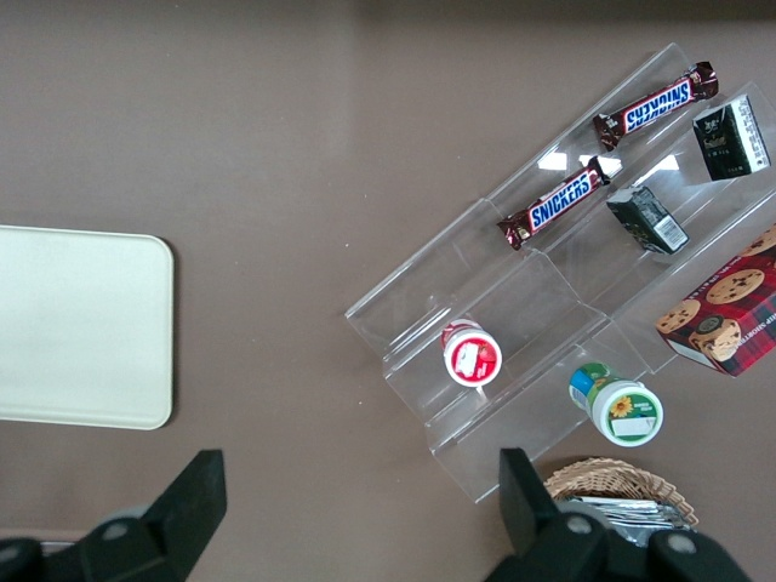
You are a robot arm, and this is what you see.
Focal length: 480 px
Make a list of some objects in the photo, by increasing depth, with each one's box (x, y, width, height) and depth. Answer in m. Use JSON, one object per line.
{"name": "green-labeled white container", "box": [569, 363, 94, 84], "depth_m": 0.376}
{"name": "red-labeled white container", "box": [441, 319, 61, 68], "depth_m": 0.411}
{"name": "small black box", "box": [606, 187, 83, 68], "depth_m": 0.483}
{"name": "chocolate candy bar", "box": [498, 156, 112, 94], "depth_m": 0.511}
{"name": "round wicker basket", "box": [544, 458, 154, 68], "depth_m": 0.593}
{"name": "clear plastic tiered tray", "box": [346, 44, 430, 457], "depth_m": 0.598}

